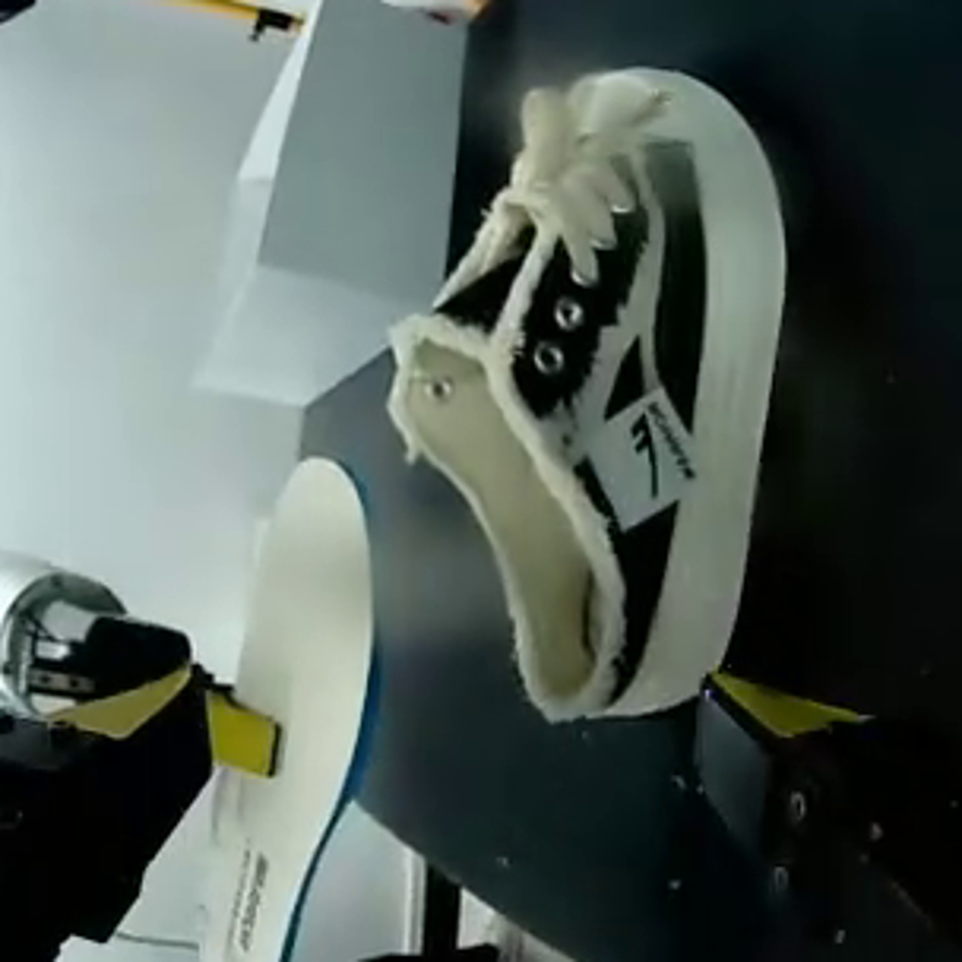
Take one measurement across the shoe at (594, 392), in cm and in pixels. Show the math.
True size ≈ 13.0 cm
Endpoints: (395, 365), (765, 417)
Apparent size = √((765 − 395)² + (417 − 365)²) = 374 px
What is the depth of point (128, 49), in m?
1.530
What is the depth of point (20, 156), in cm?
139.8
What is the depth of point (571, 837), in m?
0.268
